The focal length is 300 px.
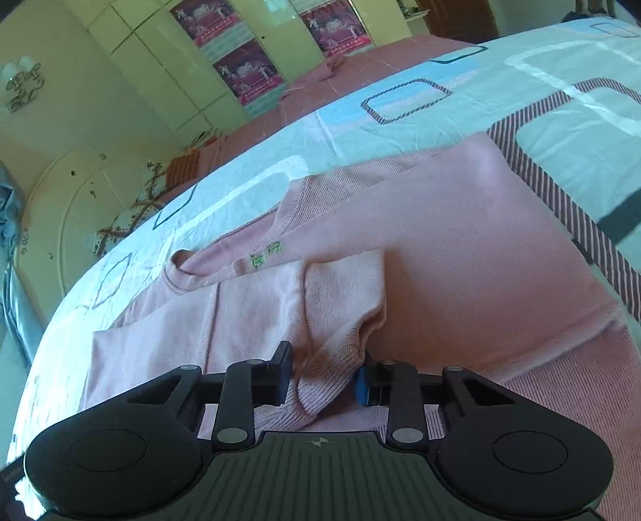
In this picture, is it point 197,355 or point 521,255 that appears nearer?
point 521,255

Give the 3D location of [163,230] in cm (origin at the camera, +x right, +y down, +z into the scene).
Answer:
(-26.4, -7.9, 45.0)

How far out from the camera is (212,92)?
1.91 meters

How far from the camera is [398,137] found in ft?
0.91

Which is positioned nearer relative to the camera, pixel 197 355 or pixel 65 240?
pixel 197 355

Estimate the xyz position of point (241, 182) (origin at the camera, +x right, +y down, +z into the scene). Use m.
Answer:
(-0.109, -0.131, 0.388)

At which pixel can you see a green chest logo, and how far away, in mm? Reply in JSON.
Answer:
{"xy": [261, 256], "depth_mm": 252}

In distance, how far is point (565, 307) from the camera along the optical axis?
11.3 centimetres

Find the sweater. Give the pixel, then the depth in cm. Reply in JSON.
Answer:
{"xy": [461, 249], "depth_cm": 16.7}

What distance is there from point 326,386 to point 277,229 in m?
0.17

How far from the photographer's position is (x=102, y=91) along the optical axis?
134.2 centimetres

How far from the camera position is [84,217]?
3.459 feet

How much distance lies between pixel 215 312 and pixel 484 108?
33.0 cm

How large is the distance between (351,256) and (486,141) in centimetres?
15.1

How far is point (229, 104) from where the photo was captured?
2011mm

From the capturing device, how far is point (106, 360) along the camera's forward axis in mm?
301

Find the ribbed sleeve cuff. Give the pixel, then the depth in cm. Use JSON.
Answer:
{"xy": [325, 385], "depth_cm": 12.6}

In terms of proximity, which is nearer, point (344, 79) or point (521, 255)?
point (521, 255)

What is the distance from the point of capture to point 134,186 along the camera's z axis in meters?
1.44

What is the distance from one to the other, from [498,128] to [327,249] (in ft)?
0.66
